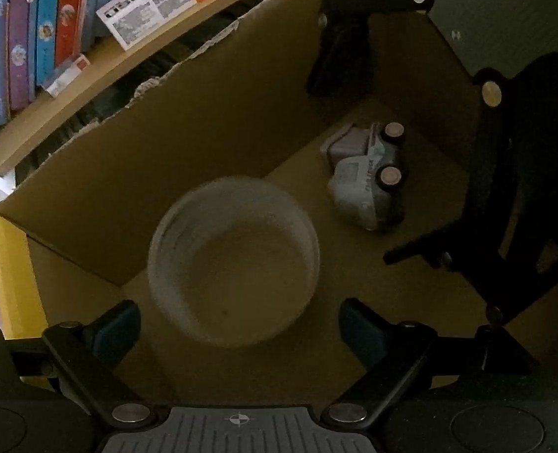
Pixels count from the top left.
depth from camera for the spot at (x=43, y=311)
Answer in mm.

136

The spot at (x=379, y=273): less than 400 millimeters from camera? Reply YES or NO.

YES

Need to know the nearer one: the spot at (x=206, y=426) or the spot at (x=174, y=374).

spot at (x=206, y=426)

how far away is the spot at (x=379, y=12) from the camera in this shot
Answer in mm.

110

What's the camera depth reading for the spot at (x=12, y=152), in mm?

302

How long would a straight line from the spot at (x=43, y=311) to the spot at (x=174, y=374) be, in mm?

94

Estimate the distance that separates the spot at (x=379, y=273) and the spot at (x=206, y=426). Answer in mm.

158

